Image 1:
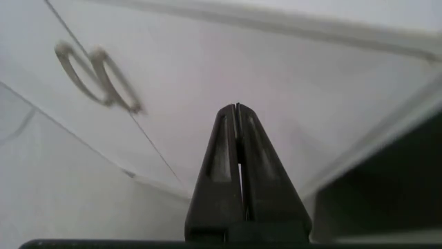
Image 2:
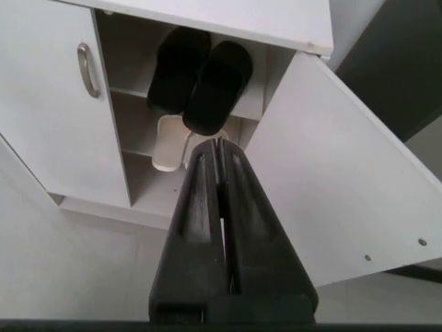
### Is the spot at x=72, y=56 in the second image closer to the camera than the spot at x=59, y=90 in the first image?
No.

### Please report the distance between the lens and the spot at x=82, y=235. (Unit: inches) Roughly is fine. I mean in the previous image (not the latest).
33 inches.

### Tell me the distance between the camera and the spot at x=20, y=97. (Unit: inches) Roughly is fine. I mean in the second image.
21 inches.

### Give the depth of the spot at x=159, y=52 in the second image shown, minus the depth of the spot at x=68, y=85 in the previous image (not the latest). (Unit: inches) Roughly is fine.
9 inches.

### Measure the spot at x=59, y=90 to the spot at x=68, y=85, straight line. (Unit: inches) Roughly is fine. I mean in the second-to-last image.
2 inches.

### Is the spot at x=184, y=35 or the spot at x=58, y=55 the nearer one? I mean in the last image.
The spot at x=58, y=55.

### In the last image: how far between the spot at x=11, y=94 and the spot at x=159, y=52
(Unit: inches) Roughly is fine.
11 inches.

